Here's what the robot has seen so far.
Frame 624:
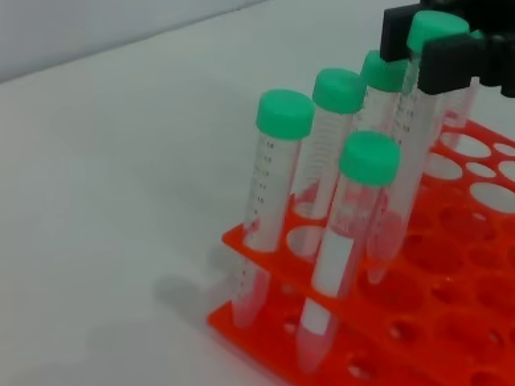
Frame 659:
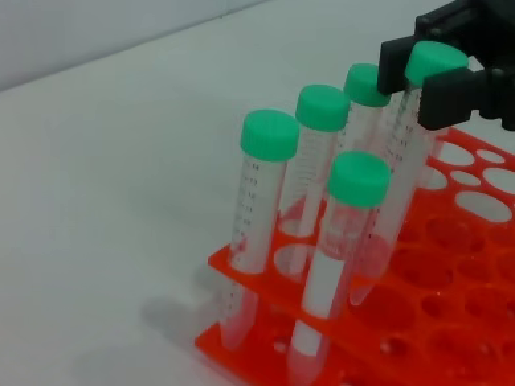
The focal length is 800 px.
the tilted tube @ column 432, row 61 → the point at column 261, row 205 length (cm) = 8.3
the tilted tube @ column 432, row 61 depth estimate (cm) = 29.9
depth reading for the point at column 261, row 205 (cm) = 30.3
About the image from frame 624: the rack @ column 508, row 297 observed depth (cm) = 34.0
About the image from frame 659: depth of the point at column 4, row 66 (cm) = 50.6
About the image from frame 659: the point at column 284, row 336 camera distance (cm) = 35.9
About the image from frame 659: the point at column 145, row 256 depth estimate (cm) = 40.2
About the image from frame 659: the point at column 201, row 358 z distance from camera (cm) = 35.0
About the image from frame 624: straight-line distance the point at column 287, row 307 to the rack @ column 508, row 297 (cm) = 9.6
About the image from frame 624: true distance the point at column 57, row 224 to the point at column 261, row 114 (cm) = 15.3
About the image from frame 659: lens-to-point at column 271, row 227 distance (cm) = 31.3
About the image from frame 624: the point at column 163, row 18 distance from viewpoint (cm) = 61.0
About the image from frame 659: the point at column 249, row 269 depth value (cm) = 32.0
